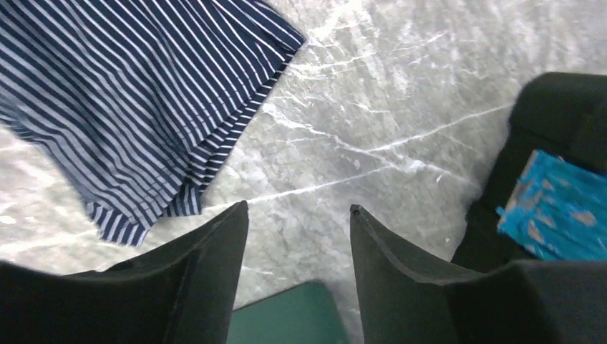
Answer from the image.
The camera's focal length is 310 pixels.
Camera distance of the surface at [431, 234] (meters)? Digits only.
0.319
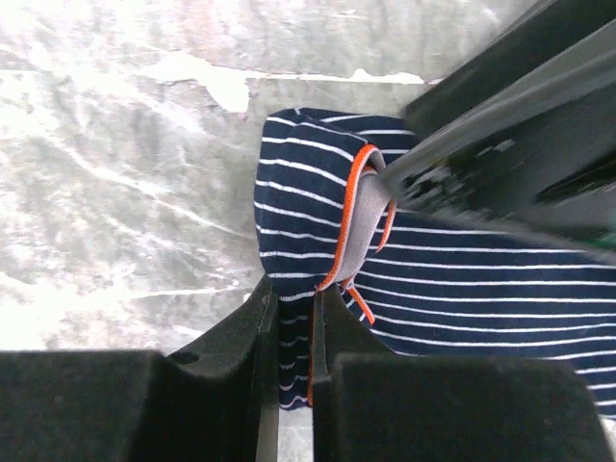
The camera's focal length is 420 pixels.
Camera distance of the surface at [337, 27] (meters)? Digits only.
0.126
